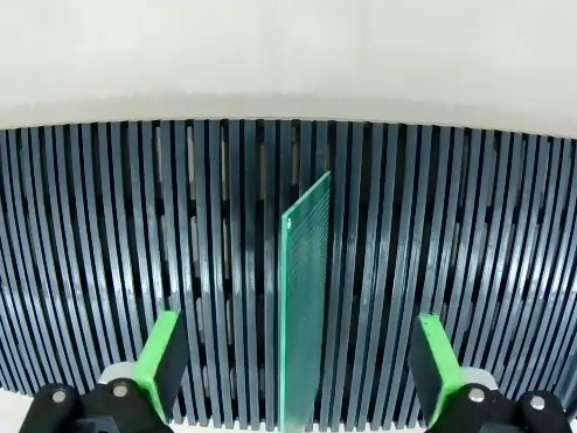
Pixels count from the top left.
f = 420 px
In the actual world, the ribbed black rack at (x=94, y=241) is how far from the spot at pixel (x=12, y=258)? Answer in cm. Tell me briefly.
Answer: About 6.1 cm apart.
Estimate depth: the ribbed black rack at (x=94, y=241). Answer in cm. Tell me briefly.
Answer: Looks like 19.6 cm.
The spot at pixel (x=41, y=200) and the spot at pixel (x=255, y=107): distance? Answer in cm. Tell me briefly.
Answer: 12.1 cm
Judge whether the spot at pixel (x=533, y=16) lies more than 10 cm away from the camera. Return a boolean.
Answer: True
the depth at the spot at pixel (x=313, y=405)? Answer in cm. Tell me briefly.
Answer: Roughly 22.4 cm.
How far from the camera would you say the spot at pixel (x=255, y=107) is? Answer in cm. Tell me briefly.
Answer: It's roughly 19.9 cm from the lens.
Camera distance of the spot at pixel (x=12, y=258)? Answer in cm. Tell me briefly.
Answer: The depth is 20.3 cm.
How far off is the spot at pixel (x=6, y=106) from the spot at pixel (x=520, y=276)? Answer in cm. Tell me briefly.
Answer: The distance is about 30.3 cm.
